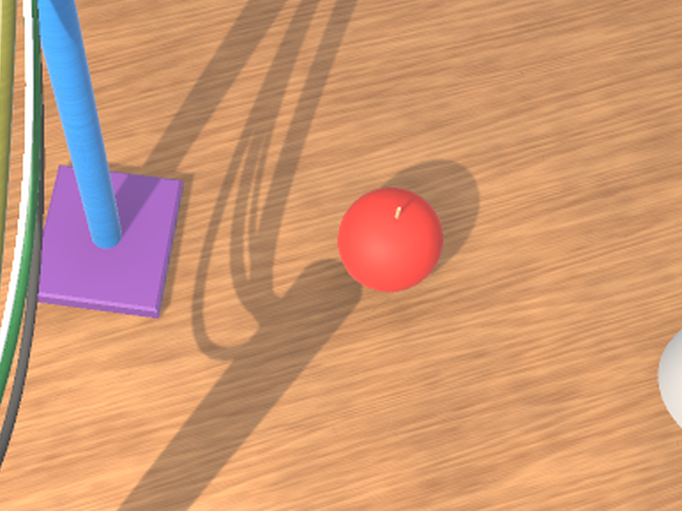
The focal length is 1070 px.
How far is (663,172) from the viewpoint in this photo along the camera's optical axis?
80.3 cm

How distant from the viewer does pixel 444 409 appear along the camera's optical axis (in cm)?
70.6

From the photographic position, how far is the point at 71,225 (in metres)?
0.72

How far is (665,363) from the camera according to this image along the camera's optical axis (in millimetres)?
722

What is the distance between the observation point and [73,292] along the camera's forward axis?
27.65 inches

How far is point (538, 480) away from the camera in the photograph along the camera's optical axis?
690 mm

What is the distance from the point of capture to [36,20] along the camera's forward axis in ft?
1.57

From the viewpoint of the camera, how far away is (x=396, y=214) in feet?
2.26

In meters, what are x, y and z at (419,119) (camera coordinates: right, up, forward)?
(0.056, 0.098, 0.806)

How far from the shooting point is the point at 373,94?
0.81 metres
